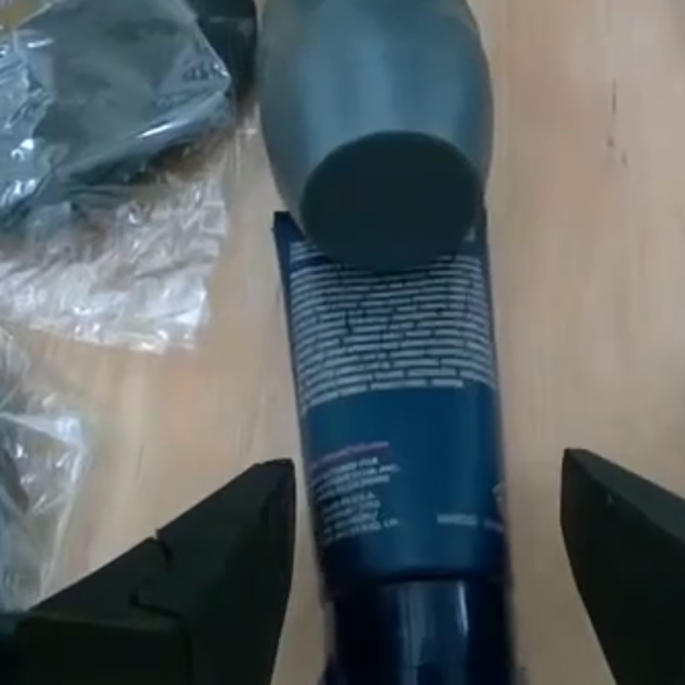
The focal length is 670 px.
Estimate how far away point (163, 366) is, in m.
0.130
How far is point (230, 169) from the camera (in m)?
0.148
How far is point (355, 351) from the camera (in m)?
0.108
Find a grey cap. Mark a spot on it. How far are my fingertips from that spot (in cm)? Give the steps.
Where the fingertips would meet: pixel (423, 475), depth ~ 11.0 cm
Grey cap: pixel (378, 105), depth ~ 9.9 cm
Forward = object depth - fingertip depth = 9.9 - 11.0 = -1.1 cm
Right of the fingertips ~ -0.8 cm
Down from the fingertips ~ -5.7 cm
Total distance = sqrt(forward**2 + right**2 + down**2) = sqrt((-1.1)**2 + (-0.8)**2 + (-5.7)**2) = 5.9 cm
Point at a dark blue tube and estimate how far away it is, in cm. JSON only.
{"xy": [388, 392], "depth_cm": 10.4}
